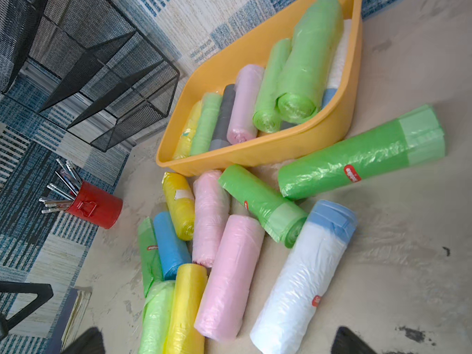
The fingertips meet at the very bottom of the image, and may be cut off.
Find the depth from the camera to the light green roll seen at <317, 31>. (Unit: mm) 275 millimetres
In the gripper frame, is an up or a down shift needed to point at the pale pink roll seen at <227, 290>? down
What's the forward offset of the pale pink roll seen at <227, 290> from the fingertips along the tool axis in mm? 138 millimetres
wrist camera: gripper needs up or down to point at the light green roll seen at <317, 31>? up
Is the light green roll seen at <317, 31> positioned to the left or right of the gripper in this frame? right
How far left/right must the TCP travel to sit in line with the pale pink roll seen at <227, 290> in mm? right by 10 millimetres
